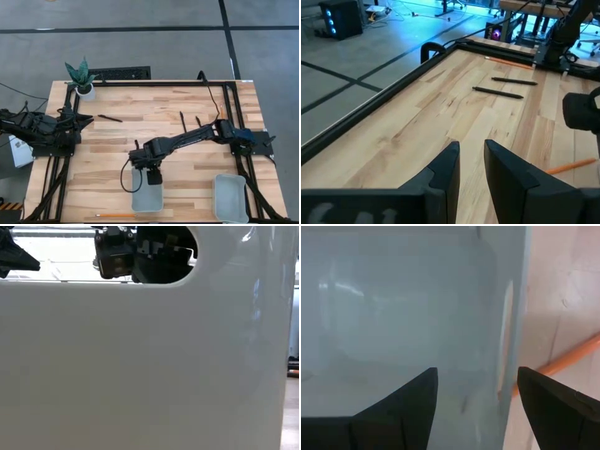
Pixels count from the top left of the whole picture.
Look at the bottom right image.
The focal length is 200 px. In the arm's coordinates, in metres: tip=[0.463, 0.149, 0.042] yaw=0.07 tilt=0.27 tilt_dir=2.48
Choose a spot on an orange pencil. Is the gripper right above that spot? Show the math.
Orange pencil: pixel (598, 338)
Going straight down, the gripper lands at: (485, 352)
Offset right in the picture ≈ 0.077 m
Offset up in the picture ≈ 0.015 m
Picture right, in the arm's axes = (cos(yaw), sin(yaw)) = (cos(0.07), sin(0.07)) = (0.998, 0.070)
Picture up, in the arm's axes = (-sin(yaw), cos(yaw)) = (-0.070, 0.998)
Move = offset right × picture right + offset up × picture up = 0.077 × (0.998, 0.070) + 0.015 × (-0.070, 0.998) = (0.076, 0.020) m
Goal = tip + move = (0.463, 0.149) + (0.076, 0.020) = (0.539, 0.169) m
Distance to move = √(0.076² + 0.020²) = 0.079 m
Lined up (within 0.02 m)? 0.079 ≥ 0.02, so no
